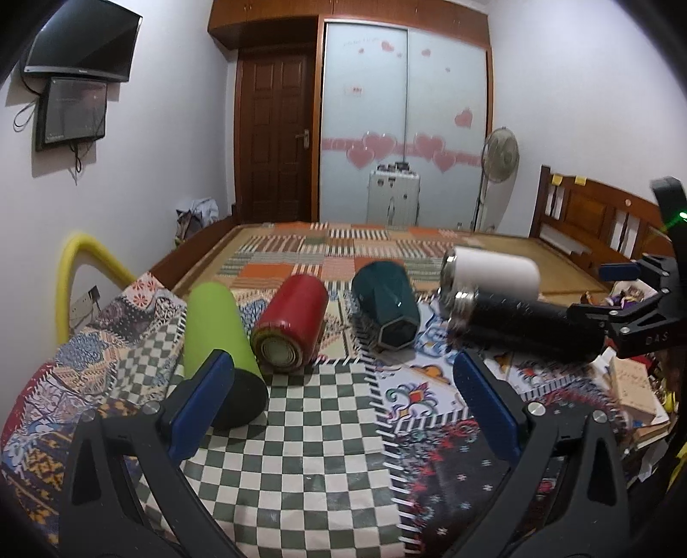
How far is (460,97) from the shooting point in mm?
1721

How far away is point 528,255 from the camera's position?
3.780 ft

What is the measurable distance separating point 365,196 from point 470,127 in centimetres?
115.8

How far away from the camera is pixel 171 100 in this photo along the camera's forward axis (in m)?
1.24

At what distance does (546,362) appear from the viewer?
233 millimetres

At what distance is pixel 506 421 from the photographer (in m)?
0.06

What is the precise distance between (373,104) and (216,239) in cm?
163.1

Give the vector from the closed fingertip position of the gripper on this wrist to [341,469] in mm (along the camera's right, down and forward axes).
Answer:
(-1, 98, 16)

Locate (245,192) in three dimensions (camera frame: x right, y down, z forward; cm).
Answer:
(-106.1, -90.6, 261.8)

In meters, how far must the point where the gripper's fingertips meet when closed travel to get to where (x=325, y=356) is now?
0.14

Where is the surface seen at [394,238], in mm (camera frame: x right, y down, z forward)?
(239, -184, 1232)

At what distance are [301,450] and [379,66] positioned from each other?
93.58 inches

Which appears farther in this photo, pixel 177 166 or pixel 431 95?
pixel 431 95

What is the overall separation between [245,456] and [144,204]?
1653 mm

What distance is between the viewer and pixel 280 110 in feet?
7.39

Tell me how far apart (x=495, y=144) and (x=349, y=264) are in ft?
4.72

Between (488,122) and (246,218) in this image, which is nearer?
(488,122)

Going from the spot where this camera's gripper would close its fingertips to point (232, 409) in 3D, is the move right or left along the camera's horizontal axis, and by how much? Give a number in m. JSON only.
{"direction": "left", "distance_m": 0.082}

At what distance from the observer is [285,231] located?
1.26 metres

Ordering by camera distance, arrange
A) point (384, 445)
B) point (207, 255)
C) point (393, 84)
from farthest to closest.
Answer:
point (393, 84), point (207, 255), point (384, 445)

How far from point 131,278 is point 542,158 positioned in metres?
2.60

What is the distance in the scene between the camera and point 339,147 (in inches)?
77.07

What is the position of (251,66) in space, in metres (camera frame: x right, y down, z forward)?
(-0.972, -2.215, 1.998)

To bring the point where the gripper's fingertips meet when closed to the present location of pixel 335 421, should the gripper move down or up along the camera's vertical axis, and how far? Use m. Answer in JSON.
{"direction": "down", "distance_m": 0.080}

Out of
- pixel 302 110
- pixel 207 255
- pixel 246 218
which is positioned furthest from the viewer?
pixel 246 218

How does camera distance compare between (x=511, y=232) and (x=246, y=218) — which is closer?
(x=511, y=232)

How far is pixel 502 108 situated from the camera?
1.60 meters
